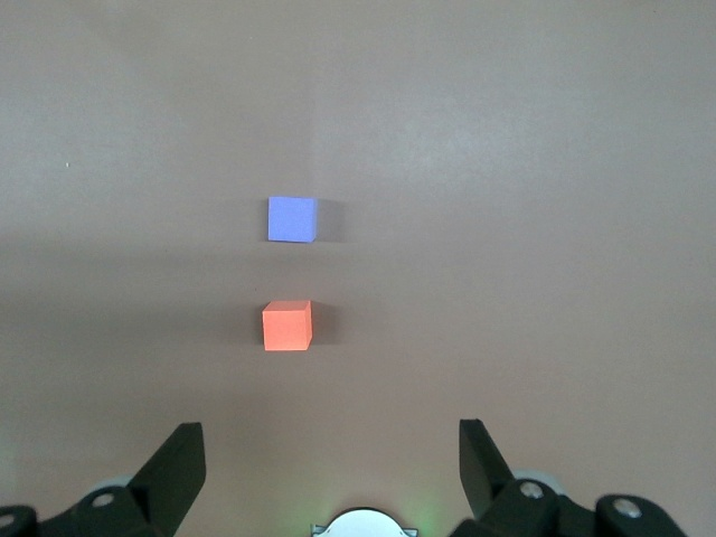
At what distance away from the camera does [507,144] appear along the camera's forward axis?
2.049 feet

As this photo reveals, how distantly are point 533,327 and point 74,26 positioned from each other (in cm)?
80.5

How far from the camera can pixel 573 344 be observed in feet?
2.229

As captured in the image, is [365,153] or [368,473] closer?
[365,153]

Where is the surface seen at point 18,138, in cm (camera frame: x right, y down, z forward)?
(-50.9, -19.7, 63.8)

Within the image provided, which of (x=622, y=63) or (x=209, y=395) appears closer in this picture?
(x=622, y=63)

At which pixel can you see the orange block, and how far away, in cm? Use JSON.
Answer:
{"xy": [286, 323], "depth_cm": 62.4}

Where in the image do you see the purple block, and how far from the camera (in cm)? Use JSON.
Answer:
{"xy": [291, 219], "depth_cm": 59.5}

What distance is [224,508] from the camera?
0.755 metres

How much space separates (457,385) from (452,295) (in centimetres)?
15.0

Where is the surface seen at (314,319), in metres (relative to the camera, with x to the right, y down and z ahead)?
(-0.072, 0.077, 0.684)

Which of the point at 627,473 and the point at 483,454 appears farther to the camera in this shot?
the point at 627,473

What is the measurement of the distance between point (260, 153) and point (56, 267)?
374 mm

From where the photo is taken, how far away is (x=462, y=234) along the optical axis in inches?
25.64

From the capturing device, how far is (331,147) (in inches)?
24.84

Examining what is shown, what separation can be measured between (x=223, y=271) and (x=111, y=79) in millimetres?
318

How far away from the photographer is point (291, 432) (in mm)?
723

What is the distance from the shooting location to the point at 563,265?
2.152ft

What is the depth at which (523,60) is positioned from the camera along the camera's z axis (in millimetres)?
601
